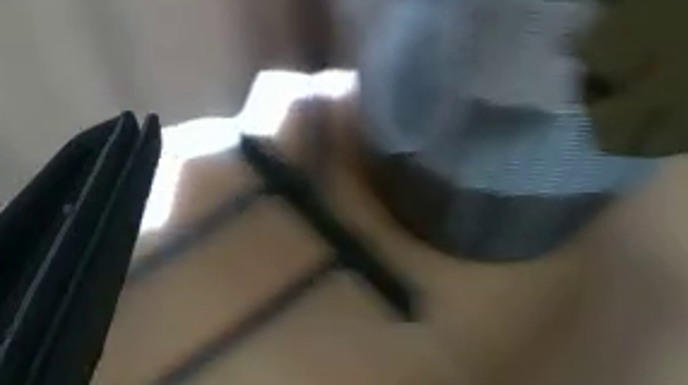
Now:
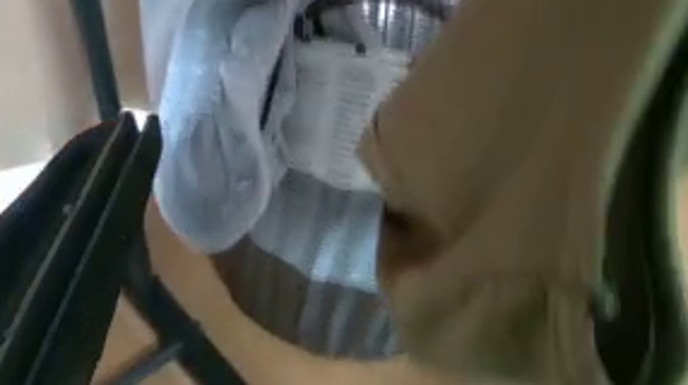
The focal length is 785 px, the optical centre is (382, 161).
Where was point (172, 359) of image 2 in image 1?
[348, 266]
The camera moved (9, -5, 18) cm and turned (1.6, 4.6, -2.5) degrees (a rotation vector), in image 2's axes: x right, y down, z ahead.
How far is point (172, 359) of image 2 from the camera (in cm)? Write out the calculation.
Same point in image 1: (348, 266)
Lens distortion: small
With the camera's turn undone = (348, 266) rotated by (-1.6, -4.6, 2.5) degrees = (279, 286)
Parallax in x = 279 - 172 = 107 px
Pixels from centre = 279 - 382 = -103 px
Depth = (focal length × move right - pixels from centre × move ahead) / parallax = (785 × 9 - (-103) × 18) / 107 = (7065 - (-1854)) / 107 = 8919 / 107 = 83.4 cm
